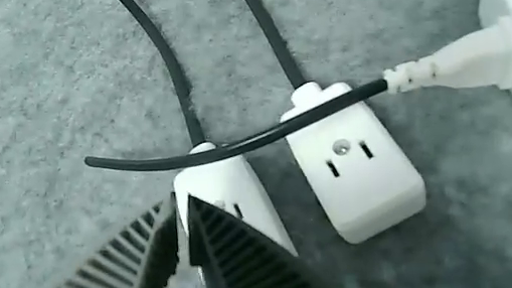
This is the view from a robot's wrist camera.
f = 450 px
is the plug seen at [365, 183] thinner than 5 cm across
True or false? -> True.
